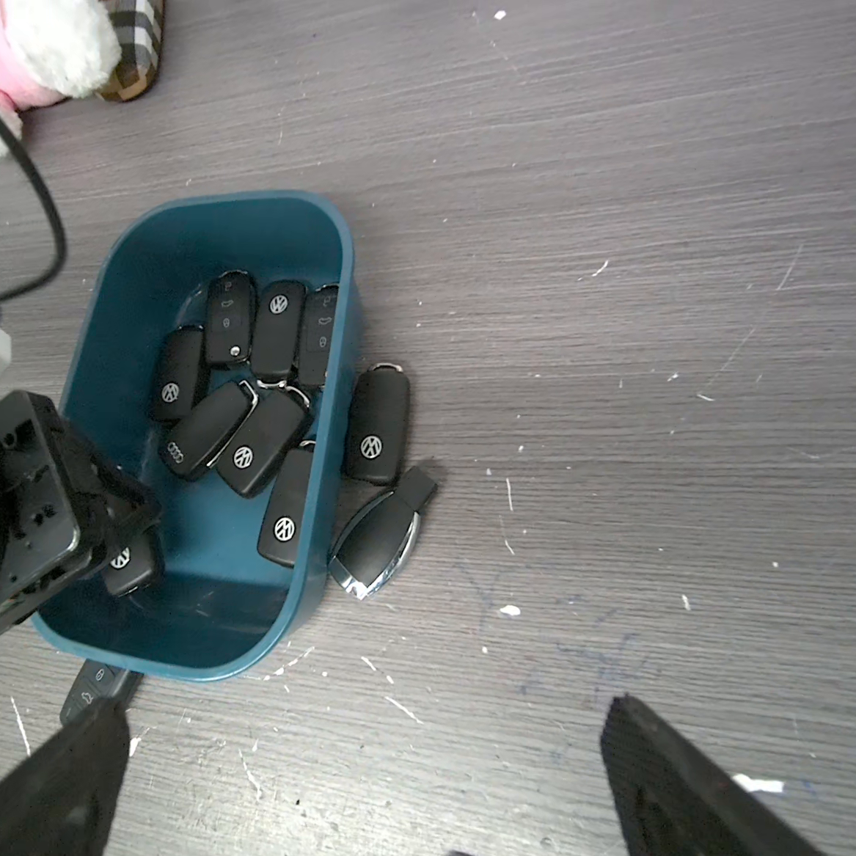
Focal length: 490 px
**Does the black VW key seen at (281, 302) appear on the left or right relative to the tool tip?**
Pretty sure it's left.

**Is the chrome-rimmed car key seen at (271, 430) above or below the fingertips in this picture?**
In the picture, the chrome-rimmed car key seen at (271, 430) is above the fingertips.

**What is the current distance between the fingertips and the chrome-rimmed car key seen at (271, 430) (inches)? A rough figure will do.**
About 9 inches from the chrome-rimmed car key seen at (271, 430).

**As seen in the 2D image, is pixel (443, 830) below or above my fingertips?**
Pixel (443, 830) appears below the fingertips in the 2D image.

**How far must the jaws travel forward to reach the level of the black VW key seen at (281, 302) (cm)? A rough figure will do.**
I'd say 26 centimeters.

